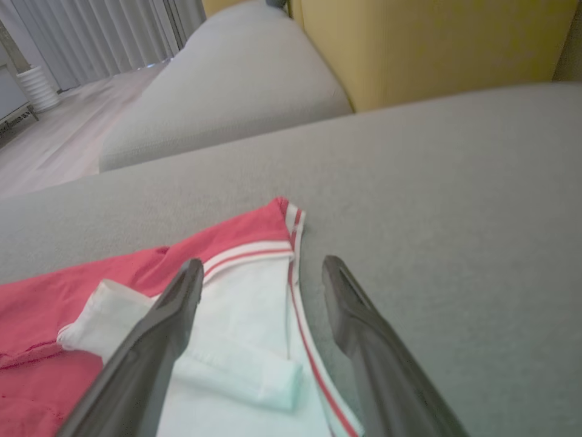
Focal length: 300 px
Give me the range from the camera to point (25, 112).
2688 mm
Which object, point (287, 391) or point (342, 162), has more distance to the camera?
point (342, 162)
Give the depth of point (311, 349) relative to the camera.
165 mm
From where this photo was taken, how far away is point (116, 249)?
267 mm
From where this photo was taken, how far away is point (73, 122)?
2196 mm
From the camera, how far is point (97, 302)?
160 mm
